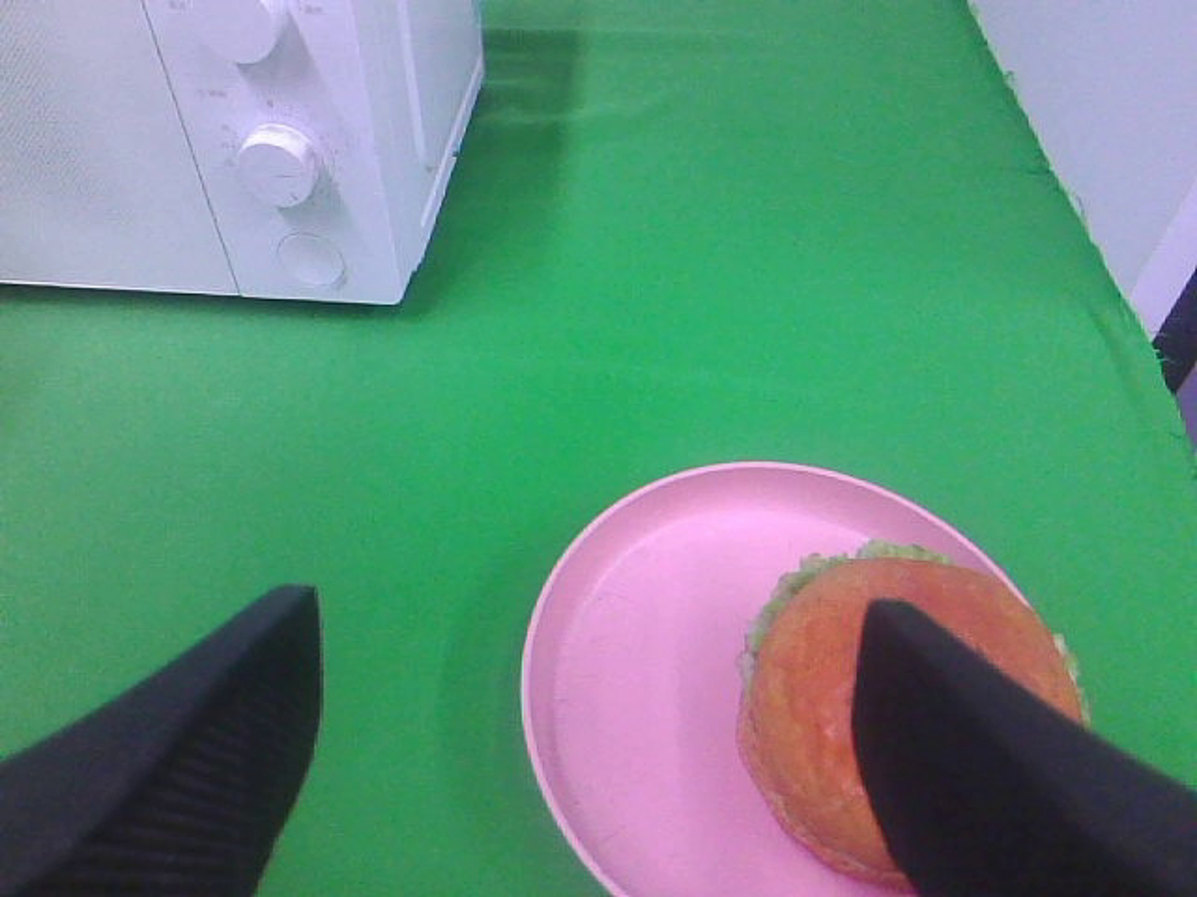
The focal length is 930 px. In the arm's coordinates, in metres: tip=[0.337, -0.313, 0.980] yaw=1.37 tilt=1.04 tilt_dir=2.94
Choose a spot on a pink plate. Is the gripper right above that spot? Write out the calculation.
Pink plate: at (636, 654)
Spot straight below the gripper: below the picture
Error right in the picture ~ 0.024 m
Error up in the picture ~ 0.107 m
Picture right, in the arm's axes = (cos(yaw), sin(yaw)) = (cos(1.37), sin(1.37)) = (0.199, 0.980)
Picture up, in the arm's axes = (-sin(yaw), cos(yaw)) = (-0.980, 0.199)
Move = error right * picture right + error up * picture up = 0.024 * (0.199, 0.980) + 0.107 * (-0.980, 0.199) = (-0.100, 0.045) m
Target = tip + move = (0.337, -0.313) + (-0.100, 0.045) = (0.237, -0.268) m
Distance to move = sqrt((-0.100)**2 + 0.045**2) = 0.110 m
Lined up (within 0.02 m)? 0.110 >= 0.02, so no
